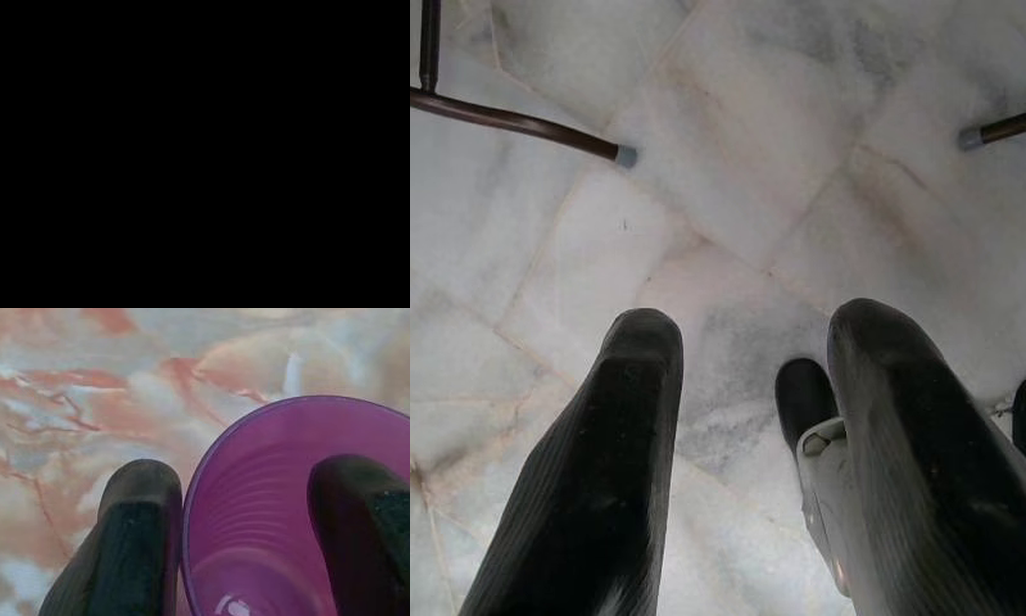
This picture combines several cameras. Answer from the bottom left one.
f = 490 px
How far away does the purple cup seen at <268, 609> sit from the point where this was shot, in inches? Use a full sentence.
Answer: From where the picture was taken, the purple cup seen at <268, 609> is about 6 in away.
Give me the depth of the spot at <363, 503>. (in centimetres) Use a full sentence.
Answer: The estimated depth of the spot at <363, 503> from the camera is 8 cm.
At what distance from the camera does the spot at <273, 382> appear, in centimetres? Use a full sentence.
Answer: The depth of the spot at <273, 382> is 22 cm.
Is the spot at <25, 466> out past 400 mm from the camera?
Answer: no
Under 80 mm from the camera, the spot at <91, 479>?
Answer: no
